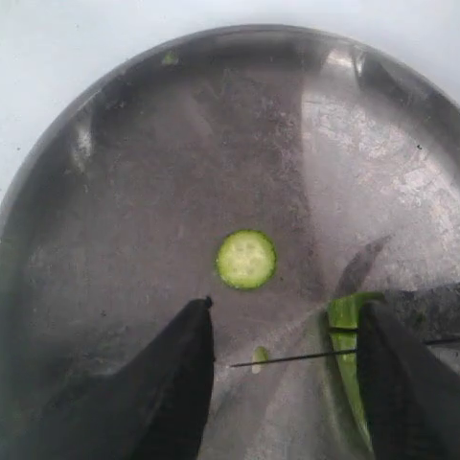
Does the end effector have to travel left to line up with the cut vegetable at (246, 254)? (yes/no)
Answer:
yes
From fingertips to the glossy green vegetable at (342, 310), what's the distance? Report lengths in m. Digits only.
Answer:
0.082
Suppose you drive the end effector forward by 0.03 m. Would you still come up short of the cut vegetable at (246, 254)? (yes/no)
Answer:
yes
